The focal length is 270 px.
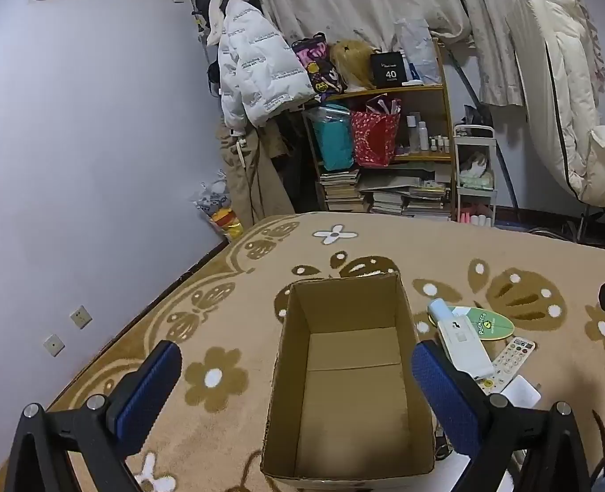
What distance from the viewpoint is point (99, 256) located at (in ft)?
3.281

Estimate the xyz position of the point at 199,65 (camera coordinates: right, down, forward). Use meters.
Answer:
(-0.603, -1.090, 1.292)

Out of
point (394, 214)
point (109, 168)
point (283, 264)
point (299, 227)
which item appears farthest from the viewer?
point (394, 214)

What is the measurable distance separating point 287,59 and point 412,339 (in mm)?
1059

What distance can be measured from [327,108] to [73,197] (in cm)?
121.4

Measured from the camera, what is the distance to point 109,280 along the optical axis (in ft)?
3.420

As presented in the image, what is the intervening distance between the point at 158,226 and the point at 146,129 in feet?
1.662

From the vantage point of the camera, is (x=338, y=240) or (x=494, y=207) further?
(x=494, y=207)

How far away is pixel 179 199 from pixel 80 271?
63.5 cm

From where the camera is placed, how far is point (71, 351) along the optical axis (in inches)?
33.42

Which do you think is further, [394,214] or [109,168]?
[394,214]

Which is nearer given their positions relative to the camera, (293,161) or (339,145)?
(339,145)

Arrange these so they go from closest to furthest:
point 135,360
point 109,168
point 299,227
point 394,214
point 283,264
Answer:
point 135,360 → point 283,264 → point 299,227 → point 109,168 → point 394,214

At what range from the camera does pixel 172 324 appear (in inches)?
20.15

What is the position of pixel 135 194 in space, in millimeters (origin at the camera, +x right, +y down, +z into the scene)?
(-801, -263, 1130)

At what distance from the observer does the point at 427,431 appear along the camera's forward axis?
18.0cm

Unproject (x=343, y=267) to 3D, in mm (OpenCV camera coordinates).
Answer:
(81, 42, 537)

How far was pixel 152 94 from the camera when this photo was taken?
1.108 m

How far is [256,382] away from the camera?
35.2cm

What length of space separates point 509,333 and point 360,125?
98.4 cm

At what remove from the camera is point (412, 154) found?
1136mm

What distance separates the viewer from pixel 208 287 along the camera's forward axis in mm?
607

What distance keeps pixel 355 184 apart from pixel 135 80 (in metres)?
1.270
